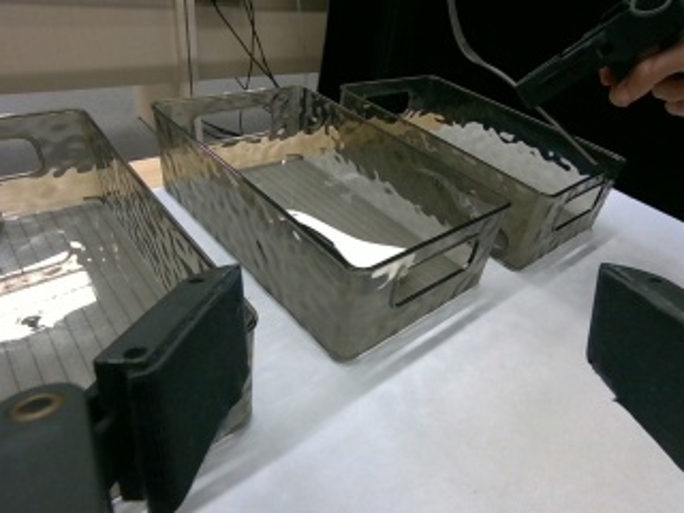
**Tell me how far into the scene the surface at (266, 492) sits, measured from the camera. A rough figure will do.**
roughly 22 centimeters

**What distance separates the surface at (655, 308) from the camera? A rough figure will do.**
roughly 7 centimeters

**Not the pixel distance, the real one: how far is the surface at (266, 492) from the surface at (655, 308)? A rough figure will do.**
roughly 20 centimeters

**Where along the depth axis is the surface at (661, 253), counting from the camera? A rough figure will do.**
roughly 44 centimeters

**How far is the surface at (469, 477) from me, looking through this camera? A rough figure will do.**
roughly 24 centimeters

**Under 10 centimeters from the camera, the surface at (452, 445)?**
no

